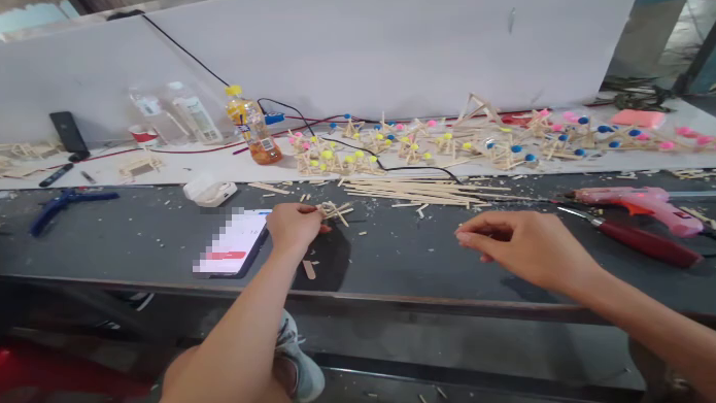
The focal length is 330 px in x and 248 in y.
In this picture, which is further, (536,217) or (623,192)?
(623,192)

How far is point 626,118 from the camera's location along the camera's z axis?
636mm

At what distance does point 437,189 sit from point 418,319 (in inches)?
30.66

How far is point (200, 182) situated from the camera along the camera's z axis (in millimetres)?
642

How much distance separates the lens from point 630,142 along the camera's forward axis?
1.888 feet

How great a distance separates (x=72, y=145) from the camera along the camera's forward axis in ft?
3.65

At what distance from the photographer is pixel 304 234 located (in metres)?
0.42

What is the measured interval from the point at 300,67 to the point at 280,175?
360mm

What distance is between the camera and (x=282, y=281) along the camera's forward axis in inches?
14.90

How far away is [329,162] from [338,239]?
0.761 feet

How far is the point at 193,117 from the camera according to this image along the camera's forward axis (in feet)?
2.73

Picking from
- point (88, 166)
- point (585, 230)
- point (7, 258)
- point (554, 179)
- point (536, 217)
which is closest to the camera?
point (536, 217)

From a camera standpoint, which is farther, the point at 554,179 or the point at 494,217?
the point at 554,179

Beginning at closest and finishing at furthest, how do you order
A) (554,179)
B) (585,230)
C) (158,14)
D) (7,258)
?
(585,230), (554,179), (7,258), (158,14)

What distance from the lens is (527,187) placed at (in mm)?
539

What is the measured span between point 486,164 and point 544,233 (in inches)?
13.45

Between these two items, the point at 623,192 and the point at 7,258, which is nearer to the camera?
the point at 623,192

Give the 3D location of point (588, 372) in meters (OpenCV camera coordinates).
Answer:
(0.605, 0.594, 0.942)

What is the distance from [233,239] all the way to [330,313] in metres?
0.78

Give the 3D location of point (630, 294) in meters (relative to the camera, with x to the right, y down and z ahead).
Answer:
(0.197, 0.089, 0.254)

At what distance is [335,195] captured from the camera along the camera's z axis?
0.59 metres

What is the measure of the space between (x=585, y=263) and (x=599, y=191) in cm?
26.4

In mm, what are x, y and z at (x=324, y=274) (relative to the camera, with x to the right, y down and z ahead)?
(-46, 126, 445)
